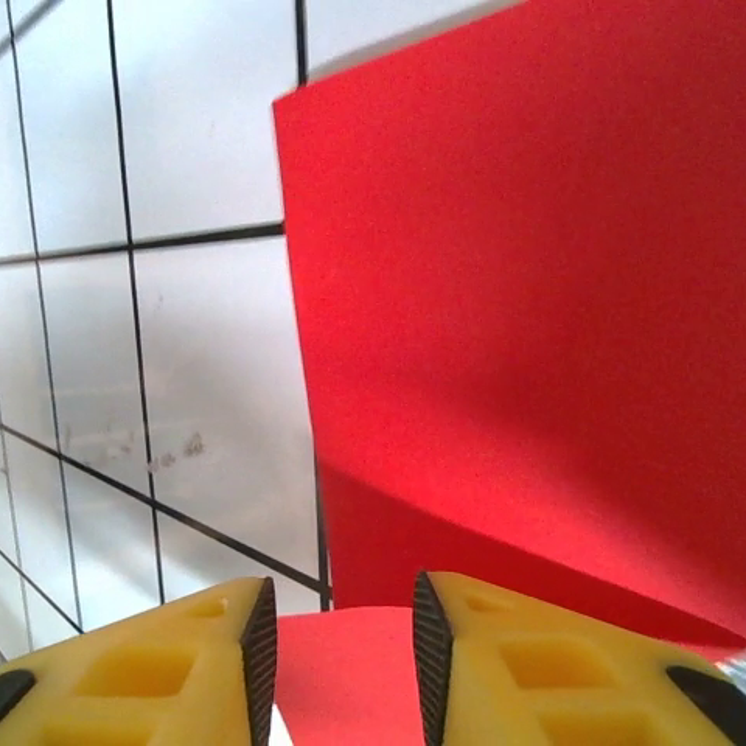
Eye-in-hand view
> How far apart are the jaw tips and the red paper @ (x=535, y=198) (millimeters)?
about 78 millimeters
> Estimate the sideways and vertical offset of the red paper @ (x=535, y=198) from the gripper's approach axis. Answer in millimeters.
right by 35 millimeters; up by 52 millimeters
